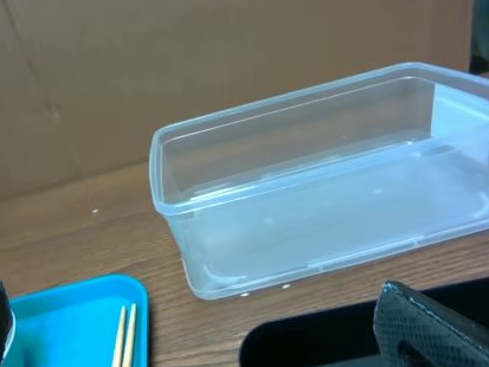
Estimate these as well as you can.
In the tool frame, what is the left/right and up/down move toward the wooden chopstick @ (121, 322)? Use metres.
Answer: 0.06 metres to the left / 0.20 metres down
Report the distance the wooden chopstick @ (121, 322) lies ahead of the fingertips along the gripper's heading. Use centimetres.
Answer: about 17 centimetres
